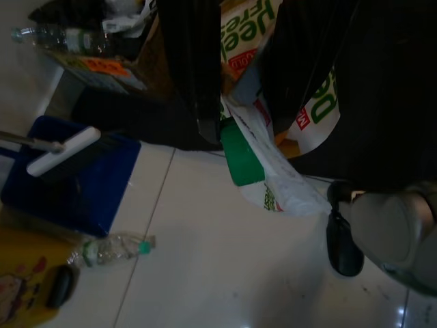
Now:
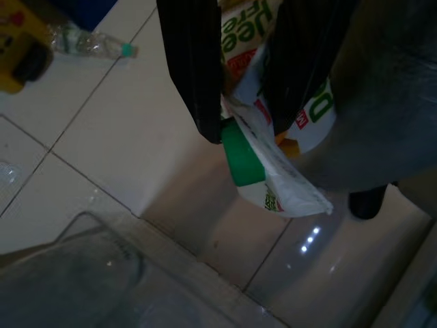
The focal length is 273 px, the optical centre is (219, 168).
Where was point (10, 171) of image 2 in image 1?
out of view
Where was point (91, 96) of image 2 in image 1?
[124, 301]
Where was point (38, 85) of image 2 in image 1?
[72, 304]
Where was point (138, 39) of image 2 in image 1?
[152, 228]
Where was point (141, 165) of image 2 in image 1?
out of view
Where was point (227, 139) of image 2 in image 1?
on the gripper
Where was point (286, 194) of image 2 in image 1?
moved
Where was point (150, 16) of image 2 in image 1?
[157, 200]
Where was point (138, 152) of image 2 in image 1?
out of view
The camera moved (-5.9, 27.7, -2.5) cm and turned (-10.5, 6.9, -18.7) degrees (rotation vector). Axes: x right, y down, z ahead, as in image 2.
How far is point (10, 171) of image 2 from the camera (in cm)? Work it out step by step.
Same point in image 1: out of view, so can't triangulate
Depth by eye ~ 65.6 cm
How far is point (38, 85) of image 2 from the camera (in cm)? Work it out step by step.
Same point in image 1: (72, 304)
Lens distortion: small
With the camera's turn undone = (72, 304) rotated by (10.5, -6.9, 18.7) degrees = (7, 196)
Parallax in y = 196 - 85 = 111 px
Pixels from centre = 196 - 168 = 28 px
Depth = (focal length * move down - pixels from centre * move ahead) / parallax = (273 * 27.7 - 28 * (-2.5)) / 111 = (7562.1 - (-70)) / 111 = 7632.1 / 111 = 68.8 cm
